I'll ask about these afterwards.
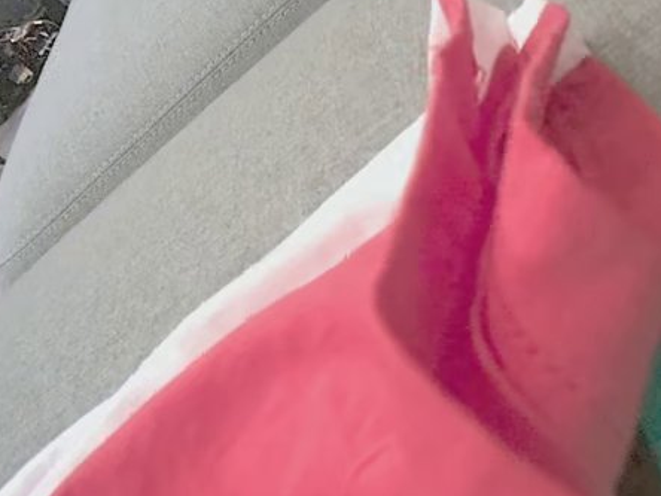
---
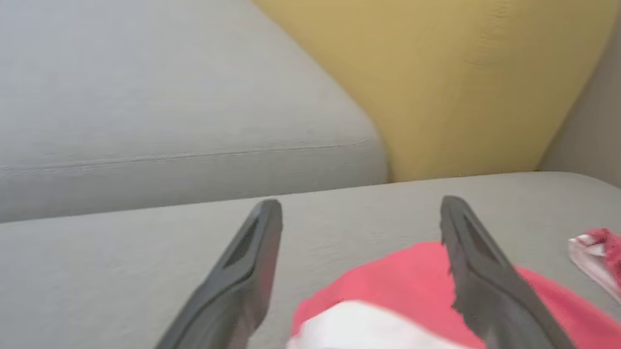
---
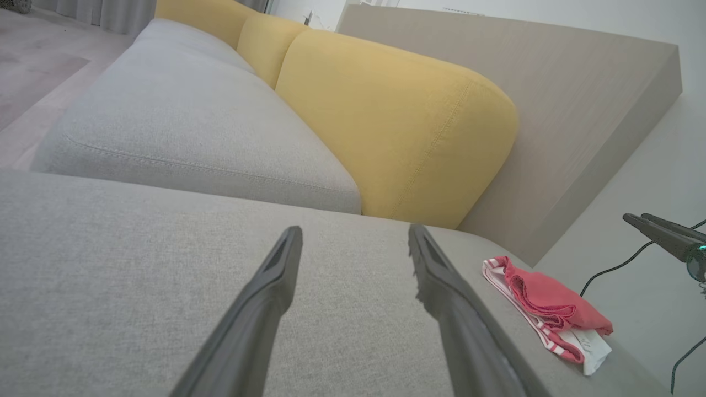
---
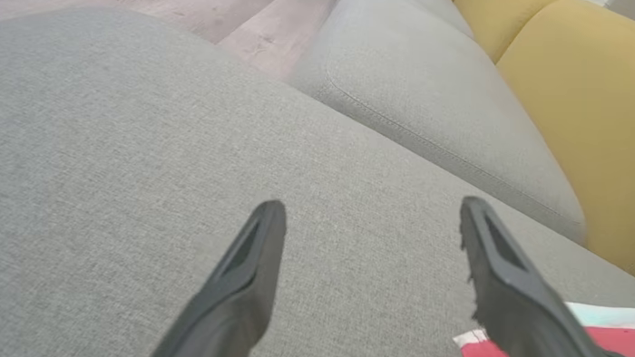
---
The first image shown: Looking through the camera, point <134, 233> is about 11.9 inches away.
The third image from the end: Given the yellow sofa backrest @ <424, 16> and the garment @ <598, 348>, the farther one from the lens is the yellow sofa backrest.
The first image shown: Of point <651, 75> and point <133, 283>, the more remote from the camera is point <133, 283>.
